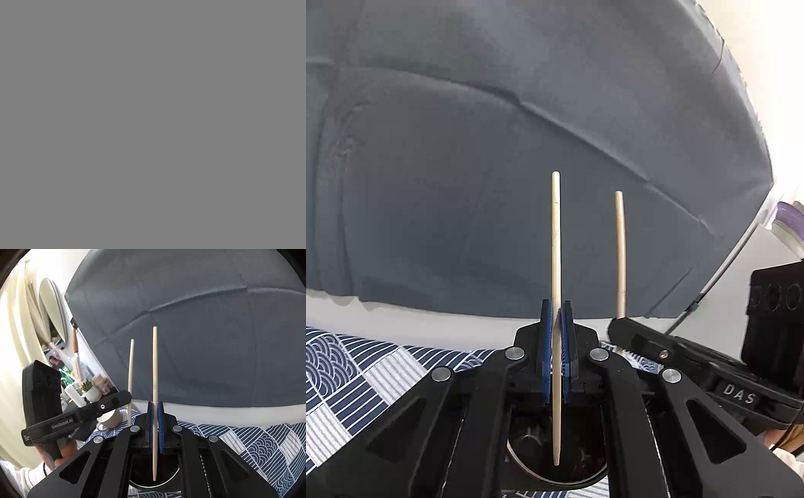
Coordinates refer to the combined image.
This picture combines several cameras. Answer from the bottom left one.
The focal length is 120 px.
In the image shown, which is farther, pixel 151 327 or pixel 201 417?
pixel 201 417

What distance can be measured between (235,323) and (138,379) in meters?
0.355

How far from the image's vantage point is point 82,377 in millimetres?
476

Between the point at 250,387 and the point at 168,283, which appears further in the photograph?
the point at 250,387

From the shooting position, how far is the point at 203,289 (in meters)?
0.149

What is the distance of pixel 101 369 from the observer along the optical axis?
55.5cm

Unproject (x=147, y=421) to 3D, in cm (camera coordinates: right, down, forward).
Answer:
(-0.4, 3.5, 9.0)

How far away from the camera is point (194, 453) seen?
5.5 cm

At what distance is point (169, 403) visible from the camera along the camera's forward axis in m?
0.431

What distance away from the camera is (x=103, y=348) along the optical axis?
0.421 m

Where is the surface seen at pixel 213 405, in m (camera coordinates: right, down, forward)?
(0.186, 0.086, 0.319)

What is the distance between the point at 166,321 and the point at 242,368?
19.9 centimetres

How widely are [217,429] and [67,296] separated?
0.747m

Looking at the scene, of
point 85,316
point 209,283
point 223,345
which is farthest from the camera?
point 85,316

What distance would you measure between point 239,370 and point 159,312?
0.710 ft

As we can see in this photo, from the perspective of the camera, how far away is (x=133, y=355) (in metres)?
0.358

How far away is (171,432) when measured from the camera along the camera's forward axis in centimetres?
7.6

